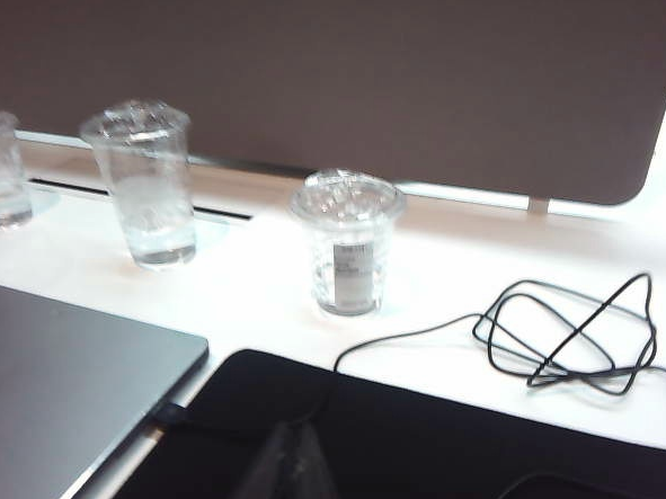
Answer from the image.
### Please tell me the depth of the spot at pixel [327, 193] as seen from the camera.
42.4 cm

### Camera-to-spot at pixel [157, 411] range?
34.6 cm

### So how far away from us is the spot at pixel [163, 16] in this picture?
66.8 cm

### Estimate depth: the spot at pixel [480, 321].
43.4 cm

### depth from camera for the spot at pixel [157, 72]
71.9 cm

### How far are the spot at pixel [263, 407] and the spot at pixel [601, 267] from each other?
36.1 cm

